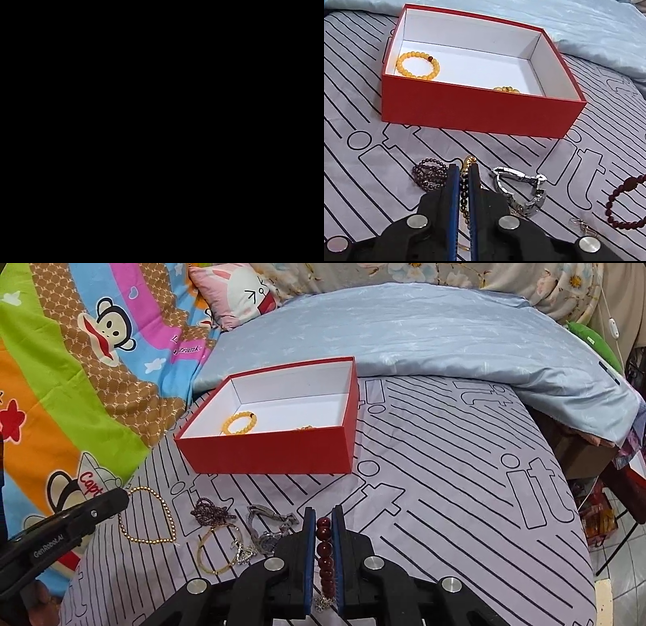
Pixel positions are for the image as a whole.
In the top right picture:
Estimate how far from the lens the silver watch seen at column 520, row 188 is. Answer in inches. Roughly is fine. Around 10 in.
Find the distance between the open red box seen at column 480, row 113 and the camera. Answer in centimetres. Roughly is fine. It's roughly 27 cm from the lens.
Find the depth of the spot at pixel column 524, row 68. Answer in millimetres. I'd say 421 mm.
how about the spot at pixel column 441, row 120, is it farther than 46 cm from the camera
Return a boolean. False
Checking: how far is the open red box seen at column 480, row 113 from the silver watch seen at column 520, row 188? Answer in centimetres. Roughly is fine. Estimated: 9 cm.
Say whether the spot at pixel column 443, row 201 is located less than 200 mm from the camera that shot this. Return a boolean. True
